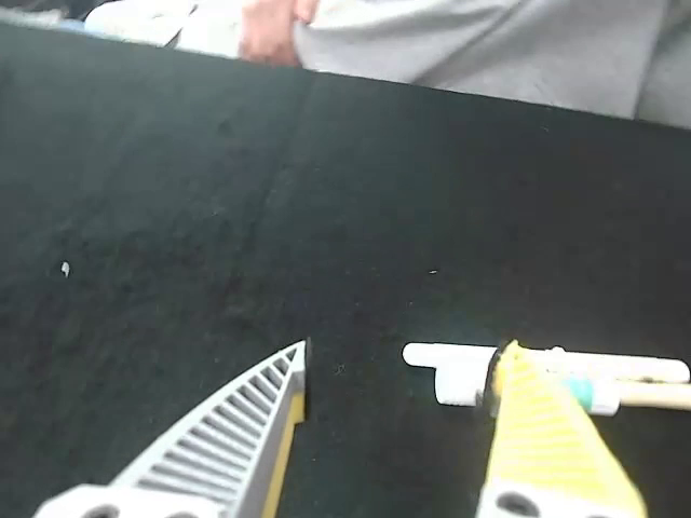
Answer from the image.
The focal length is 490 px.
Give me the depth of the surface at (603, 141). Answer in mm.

411 millimeters.

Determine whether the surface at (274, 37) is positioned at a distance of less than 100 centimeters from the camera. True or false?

True.

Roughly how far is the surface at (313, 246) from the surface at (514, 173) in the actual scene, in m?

0.173 meters.

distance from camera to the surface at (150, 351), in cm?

24.5 centimeters.

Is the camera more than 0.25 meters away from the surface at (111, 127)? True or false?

True.

